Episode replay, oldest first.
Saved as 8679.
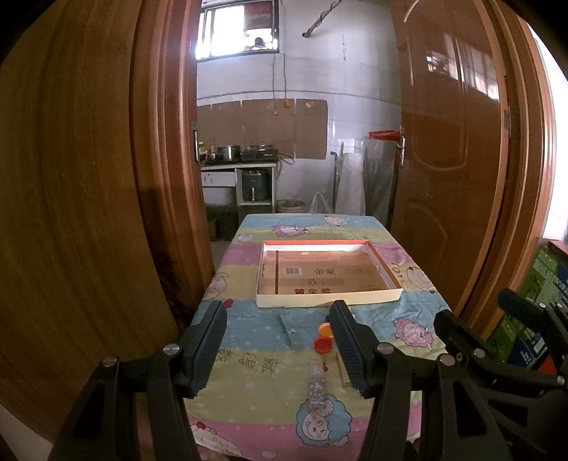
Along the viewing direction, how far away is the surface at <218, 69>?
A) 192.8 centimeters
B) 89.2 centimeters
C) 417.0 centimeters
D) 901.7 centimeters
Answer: A) 192.8 centimeters
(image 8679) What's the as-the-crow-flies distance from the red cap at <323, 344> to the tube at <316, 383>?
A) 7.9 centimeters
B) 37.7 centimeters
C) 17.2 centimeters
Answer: A) 7.9 centimeters
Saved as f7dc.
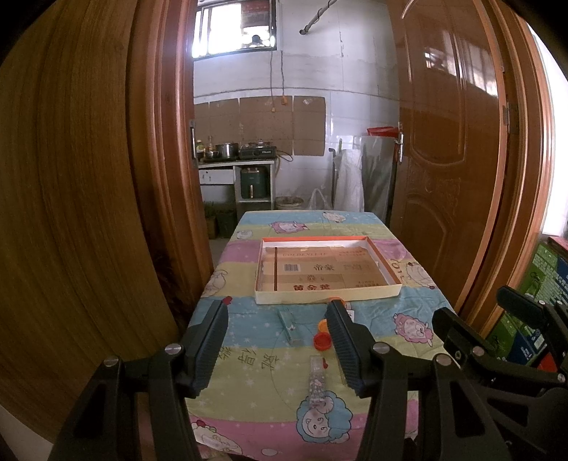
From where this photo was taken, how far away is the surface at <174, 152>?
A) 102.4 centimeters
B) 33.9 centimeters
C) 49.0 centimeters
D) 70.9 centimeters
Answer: B) 33.9 centimeters
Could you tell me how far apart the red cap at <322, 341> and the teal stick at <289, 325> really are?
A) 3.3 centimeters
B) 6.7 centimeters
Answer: B) 6.7 centimeters
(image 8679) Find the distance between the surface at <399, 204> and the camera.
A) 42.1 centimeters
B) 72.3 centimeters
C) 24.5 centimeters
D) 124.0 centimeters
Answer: D) 124.0 centimeters
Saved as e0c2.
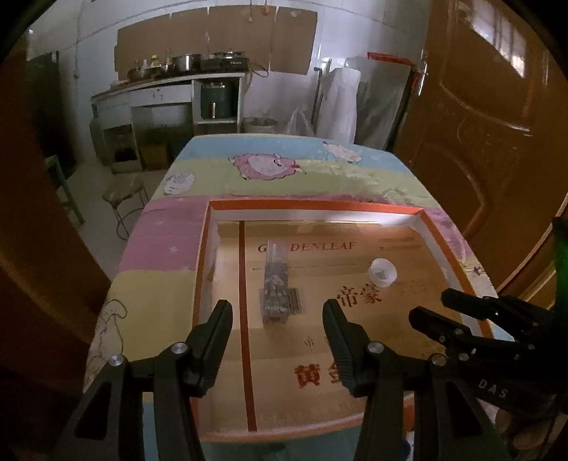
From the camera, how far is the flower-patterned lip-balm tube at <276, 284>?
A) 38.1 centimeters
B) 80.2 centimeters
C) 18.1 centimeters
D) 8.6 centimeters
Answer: C) 18.1 centimeters
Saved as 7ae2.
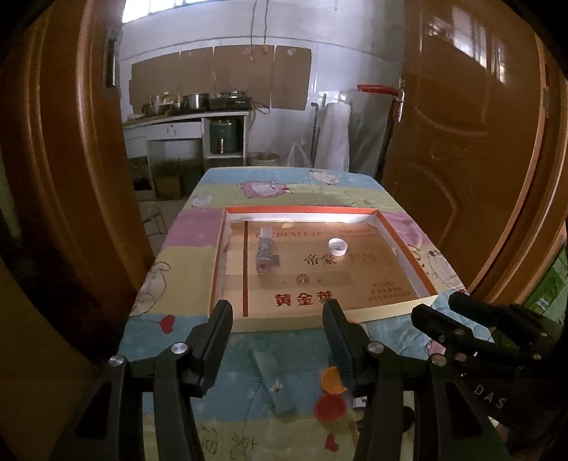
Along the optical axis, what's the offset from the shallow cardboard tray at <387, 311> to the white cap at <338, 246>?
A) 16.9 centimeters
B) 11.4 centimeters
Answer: B) 11.4 centimeters
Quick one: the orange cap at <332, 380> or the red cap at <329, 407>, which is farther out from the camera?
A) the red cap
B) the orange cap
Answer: B) the orange cap
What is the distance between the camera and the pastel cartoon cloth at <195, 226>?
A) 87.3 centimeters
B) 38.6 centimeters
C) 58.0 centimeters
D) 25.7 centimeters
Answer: B) 38.6 centimeters
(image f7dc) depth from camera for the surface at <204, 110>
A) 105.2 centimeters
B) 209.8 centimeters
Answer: B) 209.8 centimeters
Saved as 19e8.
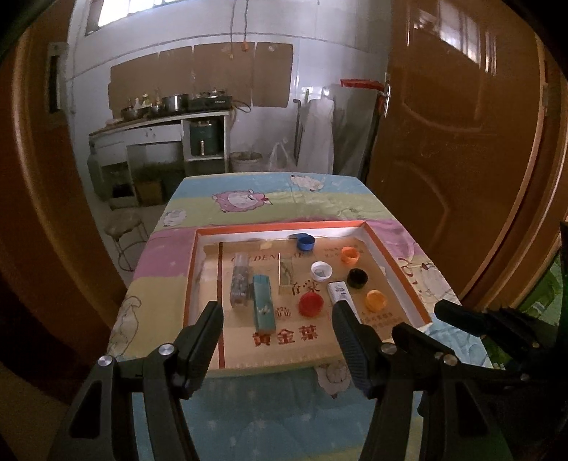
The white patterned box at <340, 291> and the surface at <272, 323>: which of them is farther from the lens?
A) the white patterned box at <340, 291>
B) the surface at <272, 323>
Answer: A) the white patterned box at <340, 291>
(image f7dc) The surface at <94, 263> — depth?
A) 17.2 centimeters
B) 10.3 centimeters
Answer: A) 17.2 centimeters
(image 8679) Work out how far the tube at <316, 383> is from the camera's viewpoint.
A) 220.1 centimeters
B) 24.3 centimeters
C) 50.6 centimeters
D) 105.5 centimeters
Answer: B) 24.3 centimeters
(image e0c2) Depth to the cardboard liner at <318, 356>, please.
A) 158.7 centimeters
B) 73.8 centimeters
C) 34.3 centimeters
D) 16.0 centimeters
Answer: D) 16.0 centimeters
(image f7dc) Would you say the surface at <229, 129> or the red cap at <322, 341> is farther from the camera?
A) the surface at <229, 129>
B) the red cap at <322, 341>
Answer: A) the surface at <229, 129>
